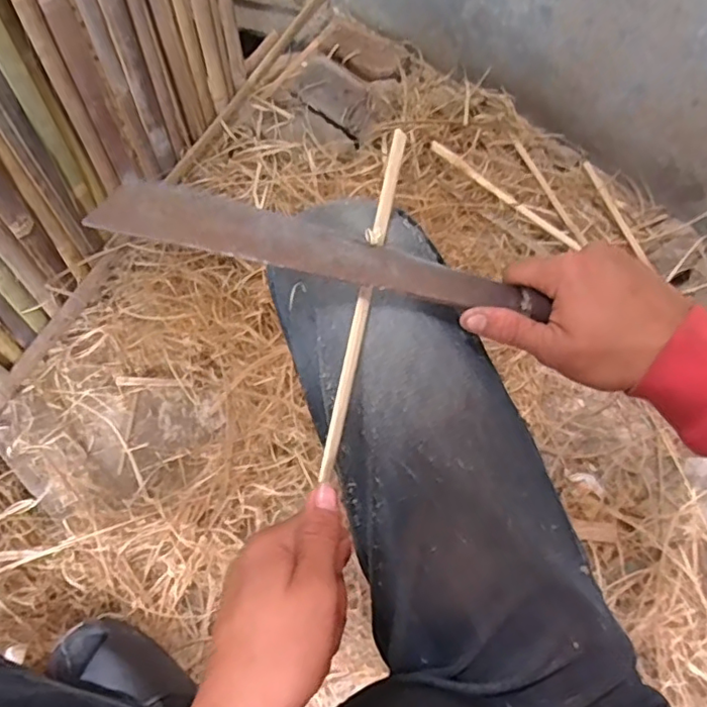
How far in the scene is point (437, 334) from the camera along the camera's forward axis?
399 millimetres

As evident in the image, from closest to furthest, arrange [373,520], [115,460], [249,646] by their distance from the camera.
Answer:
1. [249,646]
2. [373,520]
3. [115,460]

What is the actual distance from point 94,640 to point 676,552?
0.72 m

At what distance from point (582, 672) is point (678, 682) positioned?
0.42m

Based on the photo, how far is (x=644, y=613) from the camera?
0.72 metres

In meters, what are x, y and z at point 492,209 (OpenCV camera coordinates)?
(0.240, -0.249, 1.038)

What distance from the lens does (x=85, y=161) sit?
81.9 centimetres

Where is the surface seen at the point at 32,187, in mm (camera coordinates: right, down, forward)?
(-396, -205, 742)

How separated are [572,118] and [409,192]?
0.35 meters

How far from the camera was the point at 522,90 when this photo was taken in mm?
1164

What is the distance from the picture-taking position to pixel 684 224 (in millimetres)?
1061

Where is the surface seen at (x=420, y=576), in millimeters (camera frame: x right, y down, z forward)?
(45, 148, 399)

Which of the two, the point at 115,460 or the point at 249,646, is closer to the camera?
the point at 249,646

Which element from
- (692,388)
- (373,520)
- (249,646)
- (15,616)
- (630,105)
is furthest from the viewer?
(630,105)

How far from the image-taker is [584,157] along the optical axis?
1133 mm

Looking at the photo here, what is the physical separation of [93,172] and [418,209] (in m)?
0.51

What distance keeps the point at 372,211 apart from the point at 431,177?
0.71 metres

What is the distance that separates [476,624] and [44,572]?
625 mm

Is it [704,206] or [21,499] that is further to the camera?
[704,206]

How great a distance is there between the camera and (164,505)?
0.77 metres

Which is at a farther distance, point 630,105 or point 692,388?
point 630,105

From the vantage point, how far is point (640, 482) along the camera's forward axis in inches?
32.88

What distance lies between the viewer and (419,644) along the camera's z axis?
0.41 metres
